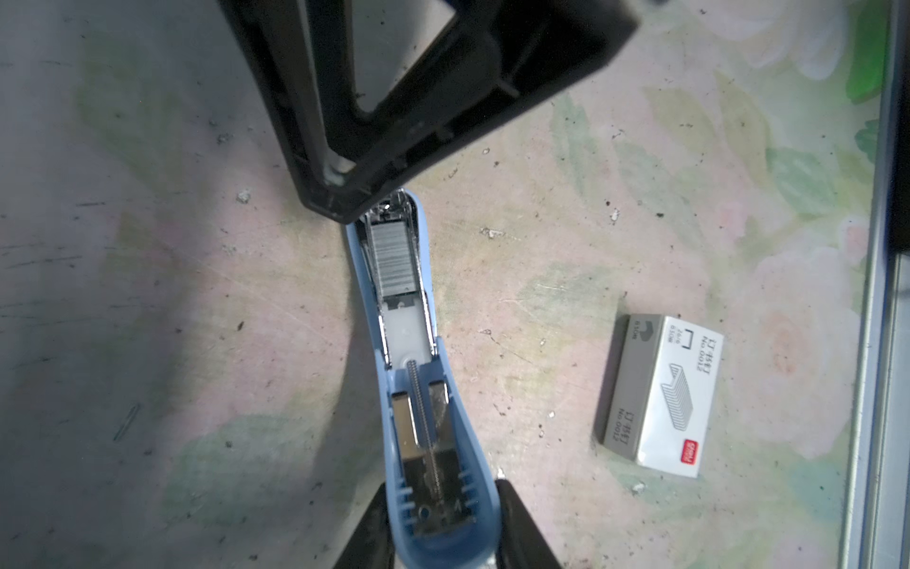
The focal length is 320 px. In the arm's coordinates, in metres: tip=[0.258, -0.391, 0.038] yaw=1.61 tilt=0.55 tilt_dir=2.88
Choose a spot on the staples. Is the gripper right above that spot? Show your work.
Staples: pixel (394, 256)
Going straight down, the gripper lands at: (440, 495)
Gap right in the picture ≈ -0.013 m
Gap up in the picture ≈ 0.068 m
Picture right, in the arm's axes = (cos(yaw), sin(yaw)) = (cos(1.61), sin(1.61)) = (-0.039, 0.999)
Picture up, in the arm's axes = (-sin(yaw), cos(yaw)) = (-0.999, -0.039)
Move = gap right × picture right + gap up × picture up = -0.013 × (-0.039, 0.999) + 0.068 × (-0.999, -0.039) = (-0.067, -0.016) m
New position = tip + move = (0.258, -0.391) + (-0.067, -0.016) = (0.191, -0.407) m
Length of the move = √((-0.067)² + (-0.016)²) = 0.069 m
Lined up (within 0.02 m)? 0.069 ≥ 0.02, so no
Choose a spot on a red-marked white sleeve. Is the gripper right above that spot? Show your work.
Red-marked white sleeve: pixel (660, 394)
Going straight down, the gripper lands at: (440, 495)
Gap right in the picture ≈ 0.087 m
Gap up in the picture ≈ 0.022 m
Picture right, in the arm's axes = (cos(yaw), sin(yaw)) = (cos(1.61), sin(1.61)) = (-0.039, 0.999)
Picture up, in the arm's axes = (-sin(yaw), cos(yaw)) = (-0.999, -0.039)
Move = gap right × picture right + gap up × picture up = 0.087 × (-0.039, 0.999) + 0.022 × (-0.999, -0.039) = (-0.025, 0.086) m
New position = tip + move = (0.258, -0.391) + (-0.025, 0.086) = (0.233, -0.305) m
Length of the move = √((-0.025)² + 0.086²) = 0.090 m
Lined up (within 0.02 m)? 0.090 ≥ 0.02, so no
